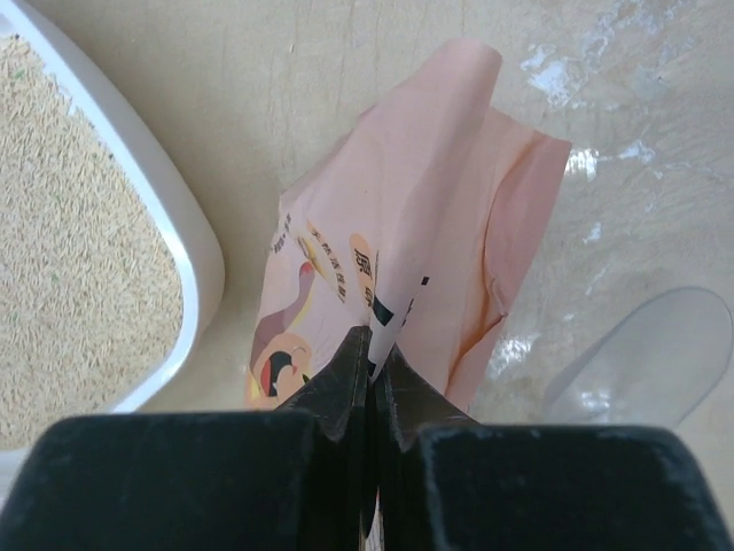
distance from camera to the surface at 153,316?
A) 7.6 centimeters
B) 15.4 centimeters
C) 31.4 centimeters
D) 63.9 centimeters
C)
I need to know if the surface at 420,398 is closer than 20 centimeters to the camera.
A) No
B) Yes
B)
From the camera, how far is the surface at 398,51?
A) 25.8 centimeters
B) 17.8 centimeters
A)
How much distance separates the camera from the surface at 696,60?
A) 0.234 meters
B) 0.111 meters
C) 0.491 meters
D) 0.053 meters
A)
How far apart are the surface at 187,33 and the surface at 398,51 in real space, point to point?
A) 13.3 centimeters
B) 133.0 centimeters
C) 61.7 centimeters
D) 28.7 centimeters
A)
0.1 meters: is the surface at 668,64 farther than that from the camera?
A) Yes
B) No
A)
